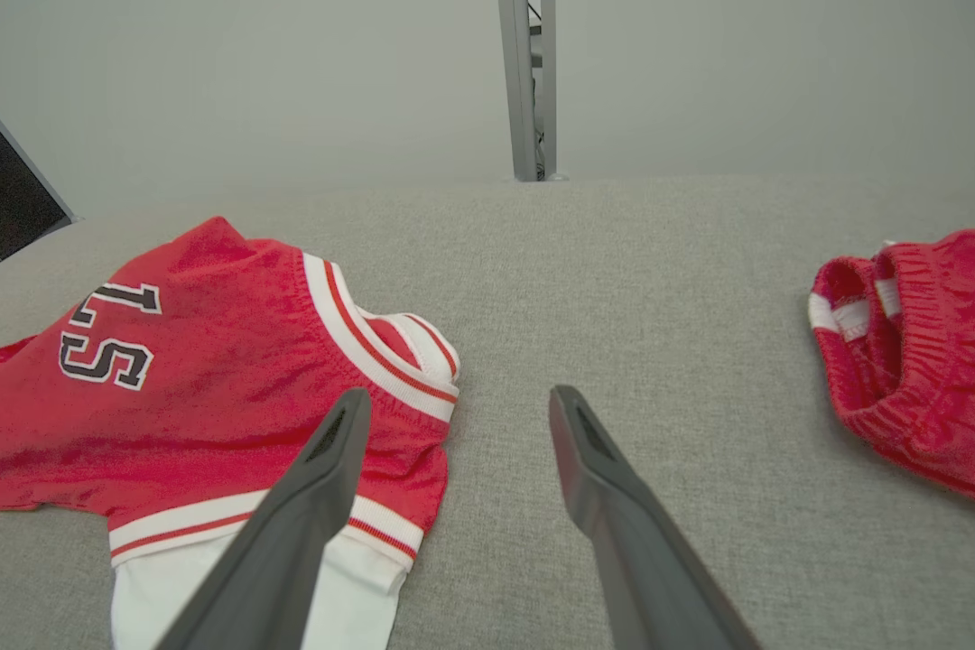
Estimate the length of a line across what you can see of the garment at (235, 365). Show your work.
Actual span ≈ 16.0 cm
Endpoints: (113, 565), (304, 254)
Span in pixels = sqrt((304 - 113)^2 + (565 - 254)^2) = 365 px
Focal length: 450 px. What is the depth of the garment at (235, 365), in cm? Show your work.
Distance from the camera = focal length * actual span / span in pixels = 450 * 16.0 / 365 = 19.7 cm
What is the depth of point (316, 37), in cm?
61.1
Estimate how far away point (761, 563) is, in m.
0.152
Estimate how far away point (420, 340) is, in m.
0.208
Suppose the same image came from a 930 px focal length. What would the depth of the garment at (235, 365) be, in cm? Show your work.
Distance from the camera = focal length * actual span / span in pixels = 930 * 16.0 / 365 = 40.8 cm
